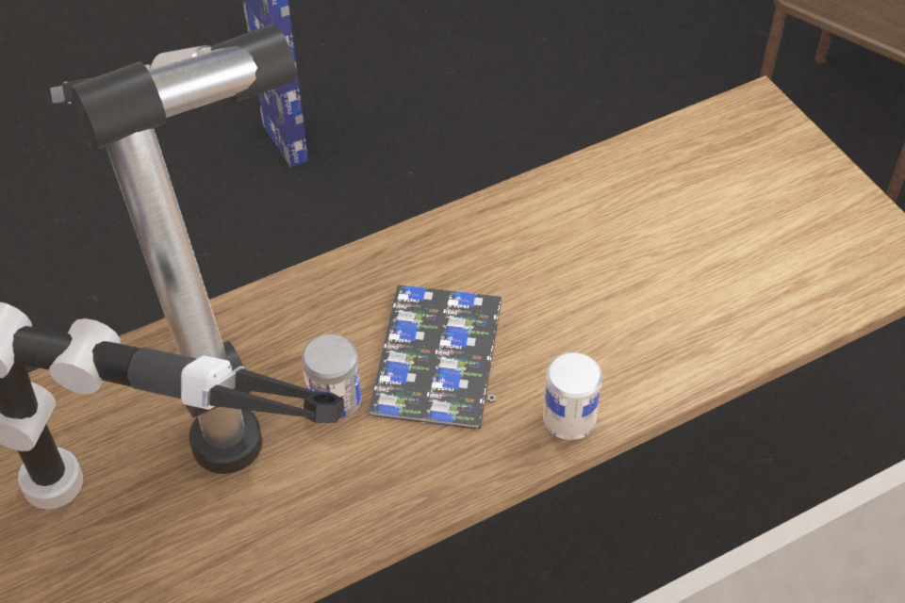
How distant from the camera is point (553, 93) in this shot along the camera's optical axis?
11.635 feet

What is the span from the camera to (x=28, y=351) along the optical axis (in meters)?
1.535

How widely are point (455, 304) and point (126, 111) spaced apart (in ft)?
2.210

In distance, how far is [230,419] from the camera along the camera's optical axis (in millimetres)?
1757

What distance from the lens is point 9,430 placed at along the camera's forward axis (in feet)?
5.382

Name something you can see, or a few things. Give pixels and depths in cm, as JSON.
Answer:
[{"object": "nut", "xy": [324, 407], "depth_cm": 146.3}, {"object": "can", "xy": [571, 396], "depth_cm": 176.0}]

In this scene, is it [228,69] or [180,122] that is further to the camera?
[180,122]

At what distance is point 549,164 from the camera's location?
217.0cm

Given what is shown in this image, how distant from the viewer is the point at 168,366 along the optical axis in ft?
4.976

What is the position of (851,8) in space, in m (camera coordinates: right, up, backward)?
(0.904, 0.665, -3.048)

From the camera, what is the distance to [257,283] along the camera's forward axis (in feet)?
6.628

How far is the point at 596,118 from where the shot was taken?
11.445 feet

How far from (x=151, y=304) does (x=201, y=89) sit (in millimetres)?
1653

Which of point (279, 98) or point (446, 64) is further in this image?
point (446, 64)

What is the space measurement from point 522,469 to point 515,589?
91.5 centimetres

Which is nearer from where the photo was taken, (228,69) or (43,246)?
(228,69)

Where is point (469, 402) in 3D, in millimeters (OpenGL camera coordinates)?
(24, -141, -1871)

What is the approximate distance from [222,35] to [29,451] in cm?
220.4
